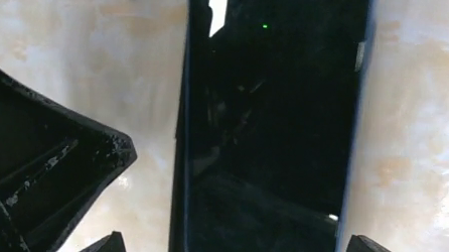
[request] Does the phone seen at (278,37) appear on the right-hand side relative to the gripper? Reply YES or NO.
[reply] YES
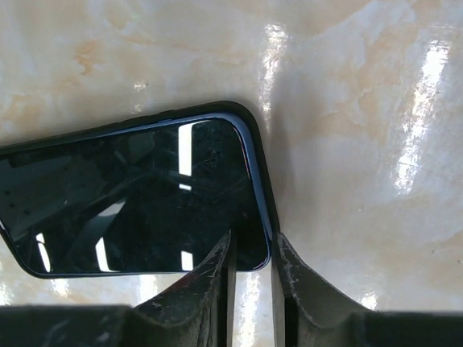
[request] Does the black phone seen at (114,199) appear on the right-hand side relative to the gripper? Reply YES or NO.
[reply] NO
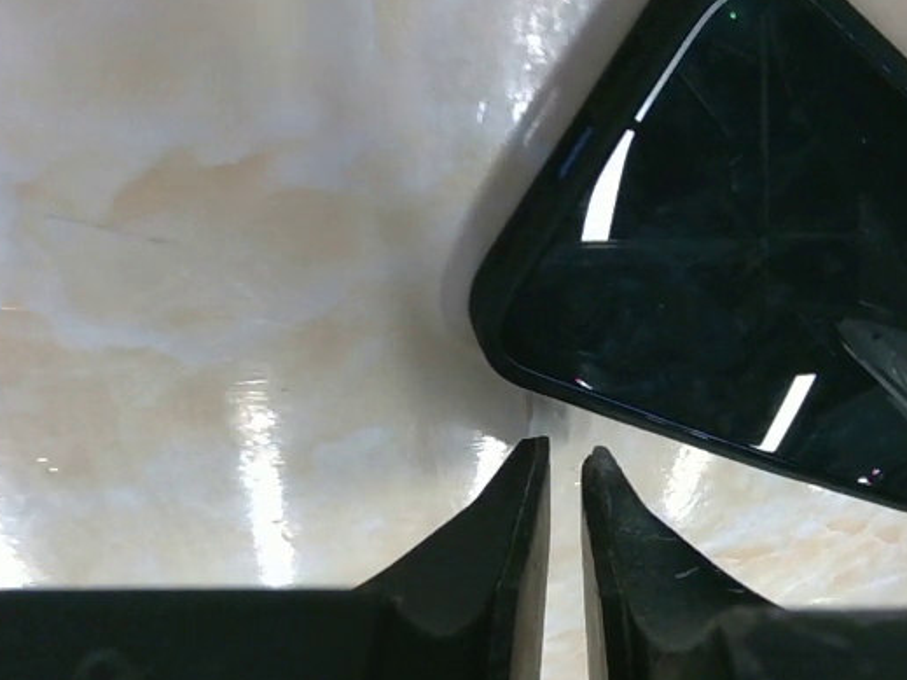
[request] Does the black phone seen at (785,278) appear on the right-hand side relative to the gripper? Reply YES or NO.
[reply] YES
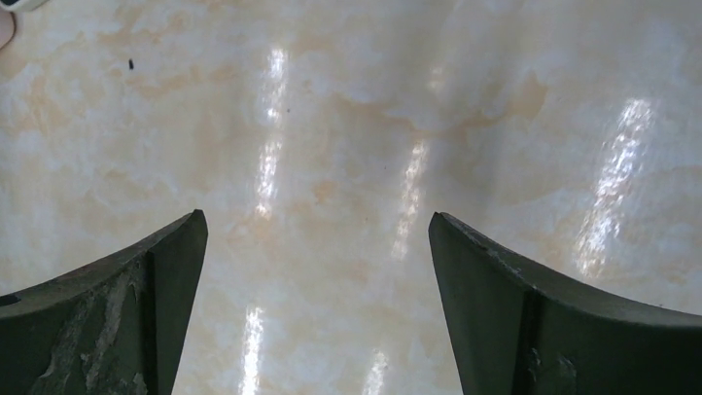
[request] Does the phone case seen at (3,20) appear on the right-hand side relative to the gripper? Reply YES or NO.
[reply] NO
